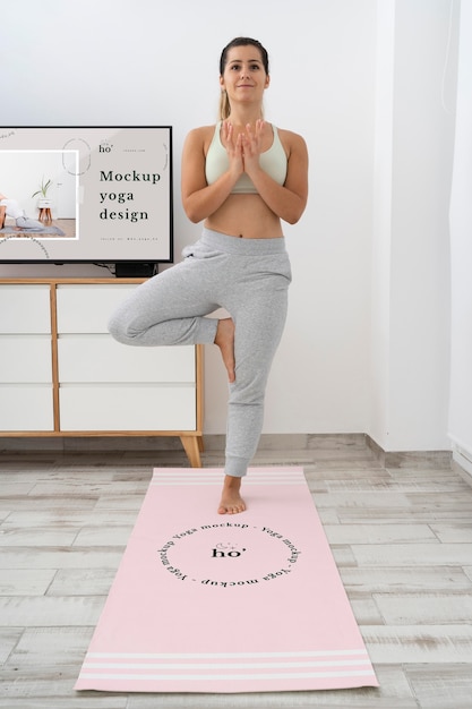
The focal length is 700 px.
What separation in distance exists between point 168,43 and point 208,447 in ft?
6.00

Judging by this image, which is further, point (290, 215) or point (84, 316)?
point (84, 316)

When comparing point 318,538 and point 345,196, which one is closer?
point 318,538

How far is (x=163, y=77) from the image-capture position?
10.2 feet

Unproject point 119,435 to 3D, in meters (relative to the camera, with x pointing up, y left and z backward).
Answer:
(-0.33, 0.48, -2.88)

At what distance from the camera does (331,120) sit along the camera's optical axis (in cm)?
312

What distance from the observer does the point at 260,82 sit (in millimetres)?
2189

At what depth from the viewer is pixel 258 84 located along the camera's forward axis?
2186 millimetres

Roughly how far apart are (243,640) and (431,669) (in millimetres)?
397

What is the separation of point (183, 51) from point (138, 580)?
2.31m

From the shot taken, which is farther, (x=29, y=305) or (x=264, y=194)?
(x=29, y=305)

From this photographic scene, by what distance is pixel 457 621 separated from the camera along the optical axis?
5.38 feet

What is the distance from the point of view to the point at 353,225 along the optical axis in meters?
3.18

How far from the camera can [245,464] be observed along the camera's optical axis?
234 cm

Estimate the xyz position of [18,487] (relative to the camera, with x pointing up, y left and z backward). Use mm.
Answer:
(-512, 837, -2697)

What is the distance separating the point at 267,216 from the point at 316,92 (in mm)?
1160

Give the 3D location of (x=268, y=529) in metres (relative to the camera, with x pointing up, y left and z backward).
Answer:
(-0.55, -0.10, -2.20)

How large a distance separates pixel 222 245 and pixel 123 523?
96 centimetres

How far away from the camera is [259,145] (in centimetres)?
211

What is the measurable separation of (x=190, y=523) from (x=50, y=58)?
216cm

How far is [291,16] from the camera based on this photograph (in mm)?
3084
